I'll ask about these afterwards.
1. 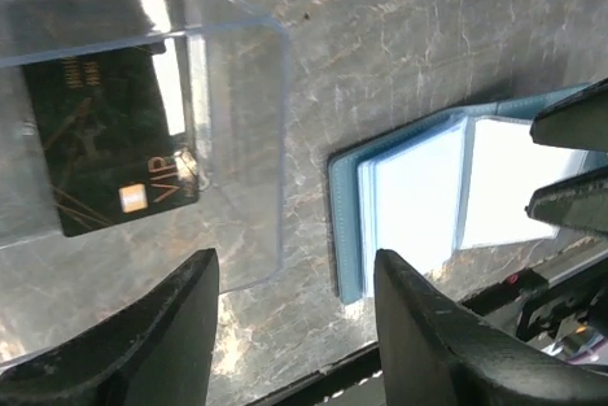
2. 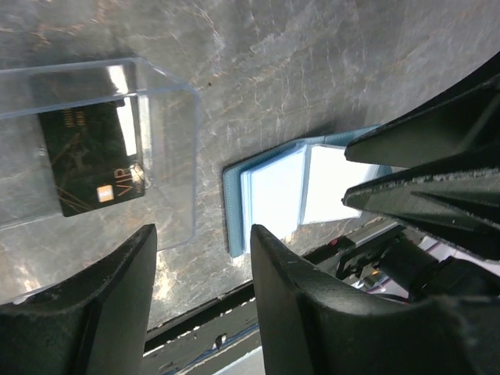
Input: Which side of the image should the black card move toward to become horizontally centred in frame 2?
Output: Right.
